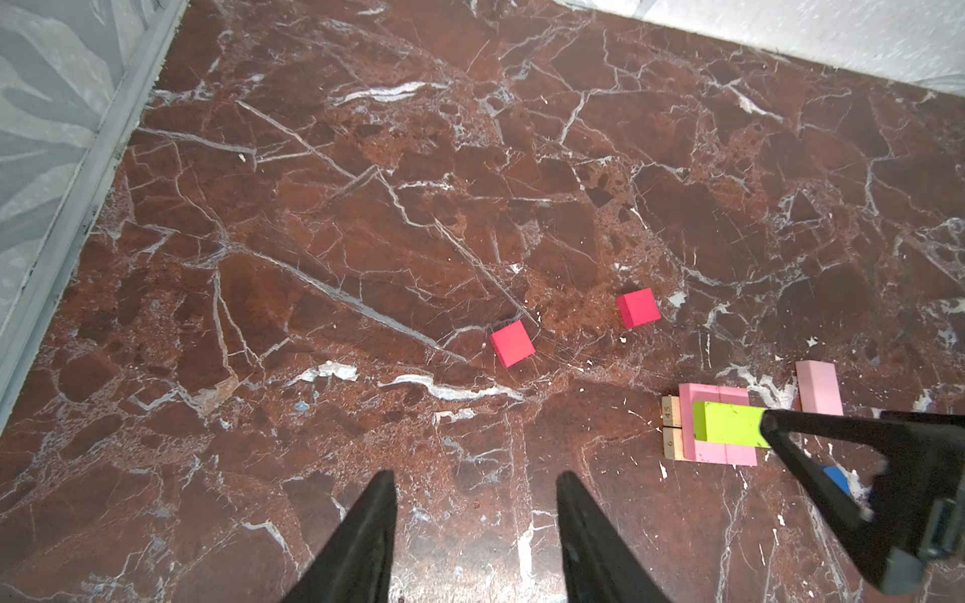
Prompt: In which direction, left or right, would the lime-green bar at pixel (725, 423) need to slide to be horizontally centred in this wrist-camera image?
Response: Left

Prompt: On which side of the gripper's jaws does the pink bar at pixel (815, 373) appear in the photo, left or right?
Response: Right

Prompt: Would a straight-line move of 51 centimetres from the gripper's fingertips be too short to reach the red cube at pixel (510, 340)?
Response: No

